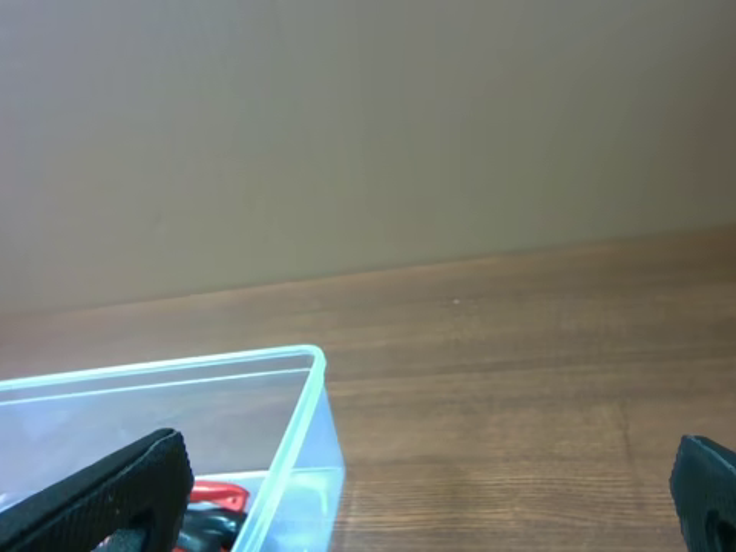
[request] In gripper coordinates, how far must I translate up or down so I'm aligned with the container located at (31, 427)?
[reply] 178 mm down.
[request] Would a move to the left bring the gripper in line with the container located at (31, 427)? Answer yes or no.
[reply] Yes.
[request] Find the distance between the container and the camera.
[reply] 357 mm.
